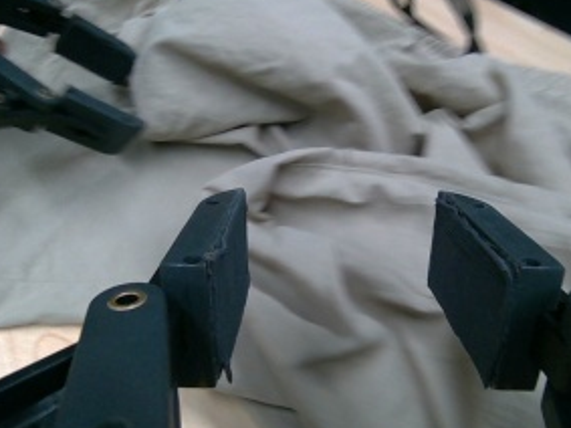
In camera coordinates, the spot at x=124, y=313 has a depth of 66 millimetres.
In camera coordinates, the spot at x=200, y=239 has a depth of 81 millimetres.
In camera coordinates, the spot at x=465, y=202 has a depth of 97 millimetres.
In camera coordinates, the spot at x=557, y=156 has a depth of 244 millimetres.
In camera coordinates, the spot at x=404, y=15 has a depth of 367 millimetres.
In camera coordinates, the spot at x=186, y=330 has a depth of 76 millimetres.
